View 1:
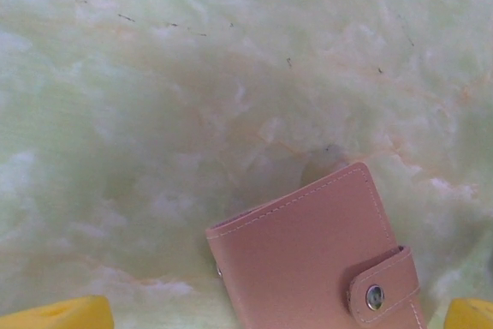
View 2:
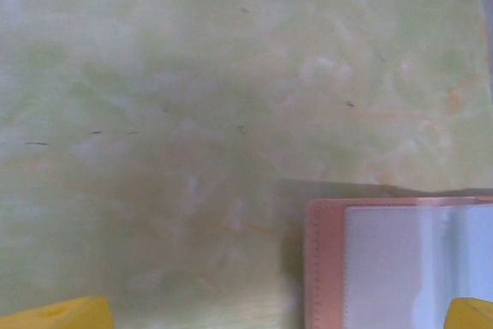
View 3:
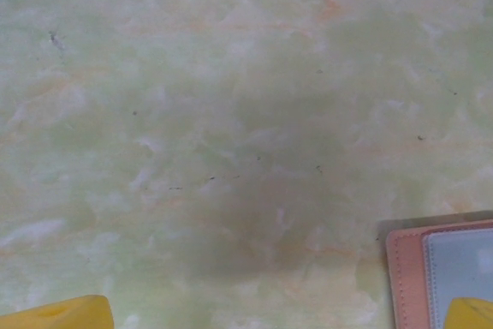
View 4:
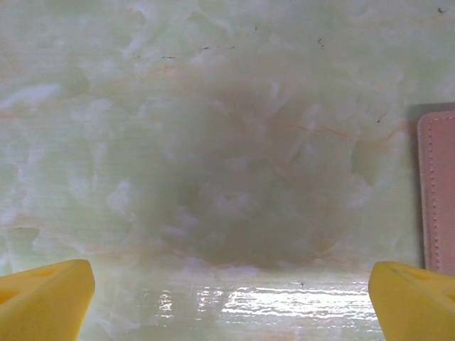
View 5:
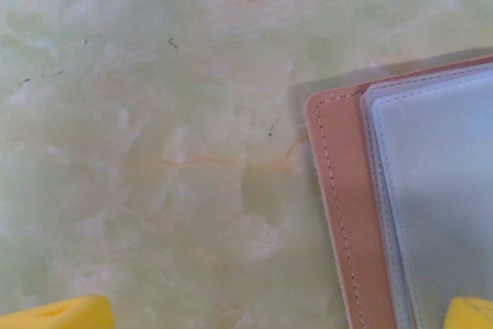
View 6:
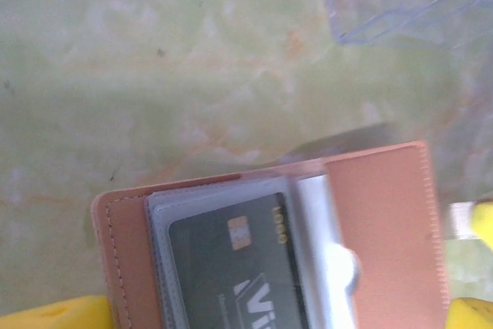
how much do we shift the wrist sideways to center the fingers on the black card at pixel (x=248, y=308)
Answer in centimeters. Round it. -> left by 1 cm
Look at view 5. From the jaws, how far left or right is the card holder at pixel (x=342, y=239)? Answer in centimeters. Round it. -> right by 2 cm
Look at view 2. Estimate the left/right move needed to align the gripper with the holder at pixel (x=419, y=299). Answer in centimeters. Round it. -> right by 6 cm
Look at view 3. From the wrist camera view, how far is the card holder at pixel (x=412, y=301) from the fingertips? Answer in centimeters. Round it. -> approximately 9 cm
